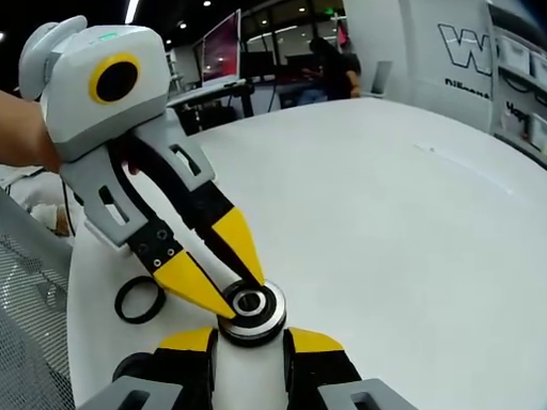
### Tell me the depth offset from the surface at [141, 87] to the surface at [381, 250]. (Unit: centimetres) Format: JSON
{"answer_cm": 8.0}

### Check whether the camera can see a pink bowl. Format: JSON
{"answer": false}

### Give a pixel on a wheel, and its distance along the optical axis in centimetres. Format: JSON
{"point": [253, 312], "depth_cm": 11.8}

